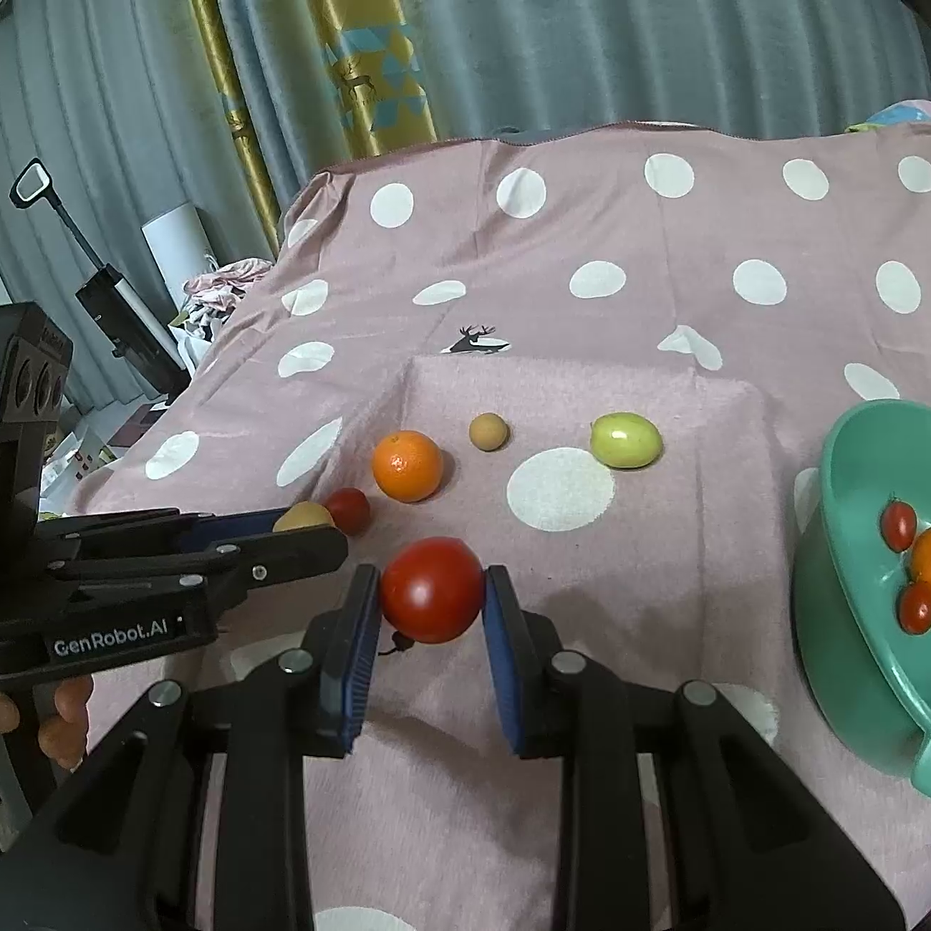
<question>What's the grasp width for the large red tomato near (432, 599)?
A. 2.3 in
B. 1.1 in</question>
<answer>B</answer>
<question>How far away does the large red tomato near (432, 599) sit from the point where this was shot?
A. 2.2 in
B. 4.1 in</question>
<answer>B</answer>
